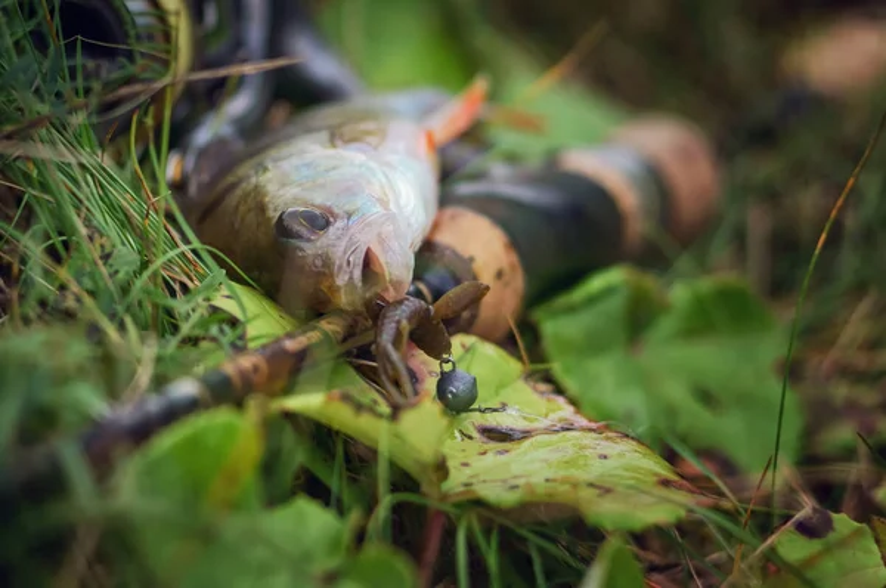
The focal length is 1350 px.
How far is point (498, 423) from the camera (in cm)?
31.0
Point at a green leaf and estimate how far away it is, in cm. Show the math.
Position in the image: (504, 445)
Edge pixels: (276, 401), (696, 498)
Apparent size = sqrt((696 - 276)**2 + (498 - 401)**2) = 431 px
Actual size ~ 9.0 cm
Distance from the camera = focal length * actual size / apparent size = 1350 * 9.0 / 431 = 28.2 cm
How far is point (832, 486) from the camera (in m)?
0.378
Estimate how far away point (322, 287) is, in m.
0.305
